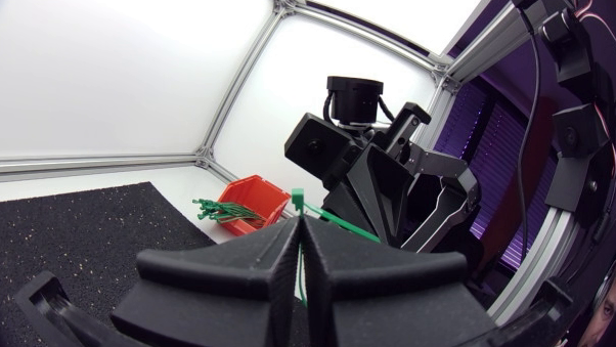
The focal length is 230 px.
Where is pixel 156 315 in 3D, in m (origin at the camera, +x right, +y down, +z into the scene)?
(-0.025, 0.025, 0.027)

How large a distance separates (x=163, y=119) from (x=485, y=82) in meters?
3.03

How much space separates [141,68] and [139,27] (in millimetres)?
118

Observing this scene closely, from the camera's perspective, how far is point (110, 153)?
0.48 m

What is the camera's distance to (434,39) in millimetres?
561

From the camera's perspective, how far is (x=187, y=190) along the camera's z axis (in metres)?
0.66

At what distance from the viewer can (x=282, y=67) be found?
2.711 ft

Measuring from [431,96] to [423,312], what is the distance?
34.24 inches

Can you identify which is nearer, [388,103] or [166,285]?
[166,285]

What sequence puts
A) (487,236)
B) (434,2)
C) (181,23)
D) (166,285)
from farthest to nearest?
(487,236), (181,23), (434,2), (166,285)

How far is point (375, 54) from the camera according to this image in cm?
75.2

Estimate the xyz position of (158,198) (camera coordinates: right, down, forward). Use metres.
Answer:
(-0.388, 0.070, 0.512)

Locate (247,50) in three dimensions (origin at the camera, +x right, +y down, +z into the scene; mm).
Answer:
(-243, -491, 816)

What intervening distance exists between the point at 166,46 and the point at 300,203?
645 millimetres

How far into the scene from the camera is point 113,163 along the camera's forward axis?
1.532 feet

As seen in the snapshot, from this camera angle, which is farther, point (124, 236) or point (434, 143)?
point (434, 143)

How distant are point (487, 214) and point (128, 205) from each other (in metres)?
3.02

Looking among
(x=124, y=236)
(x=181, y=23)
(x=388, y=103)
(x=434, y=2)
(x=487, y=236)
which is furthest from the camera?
(x=487, y=236)

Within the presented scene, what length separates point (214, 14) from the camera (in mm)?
554

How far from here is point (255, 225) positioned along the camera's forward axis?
678 mm

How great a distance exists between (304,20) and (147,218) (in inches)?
34.61

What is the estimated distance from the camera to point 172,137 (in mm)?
716

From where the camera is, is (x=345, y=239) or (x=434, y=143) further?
(x=434, y=143)
